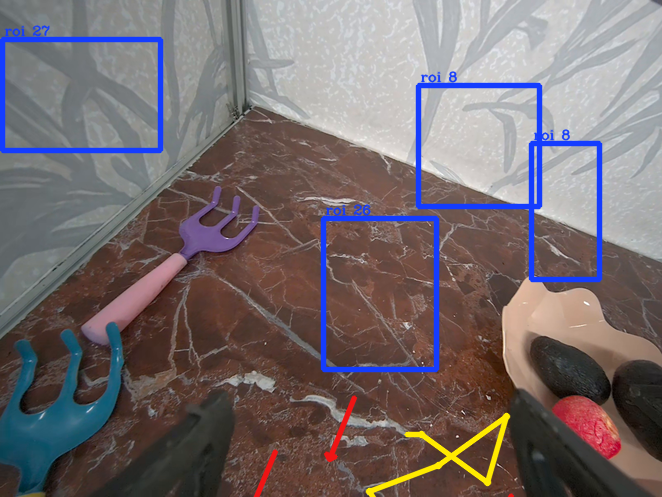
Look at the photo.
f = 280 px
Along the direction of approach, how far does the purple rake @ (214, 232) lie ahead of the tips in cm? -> 27.2
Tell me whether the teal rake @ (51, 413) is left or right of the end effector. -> left
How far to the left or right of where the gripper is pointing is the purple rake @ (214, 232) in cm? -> left 19.7
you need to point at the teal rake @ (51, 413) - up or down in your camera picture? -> down
